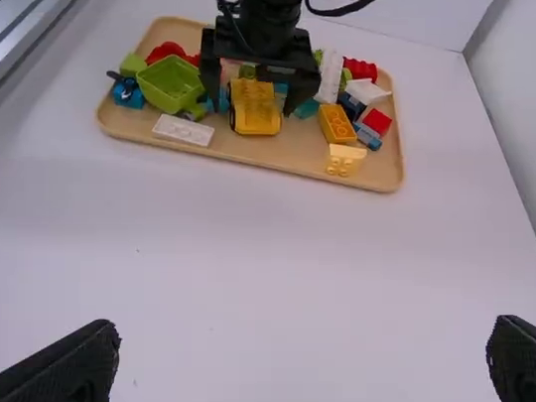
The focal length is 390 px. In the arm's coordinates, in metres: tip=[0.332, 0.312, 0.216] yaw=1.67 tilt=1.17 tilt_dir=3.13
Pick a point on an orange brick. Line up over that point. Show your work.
Orange brick: pixel (337, 123)
Going straight down, the gripper lands: below the image
Offset right in the image ≈ 0.098 m
Offset up in the image ≈ 0.374 m
Image right, in the arm's axes = (cos(yaw), sin(yaw)) = (cos(1.67), sin(1.67)) = (-0.099, 0.995)
Image up, in the arm's axes = (-sin(yaw), cos(yaw)) = (-0.995, -0.099)
Move = offset right × image right + offset up × image up = 0.098 × (-0.099, 0.995) + 0.374 × (-0.995, -0.099) = (-0.382, 0.060) m
New position = tip + move = (0.332, 0.312) + (-0.382, 0.060) = (-0.050, 0.372) m
Length of the move = √((-0.382)² + 0.060²) = 0.387 m
Lined up before moving (within 0.02 m)? 0.387 ≥ 0.02, so no
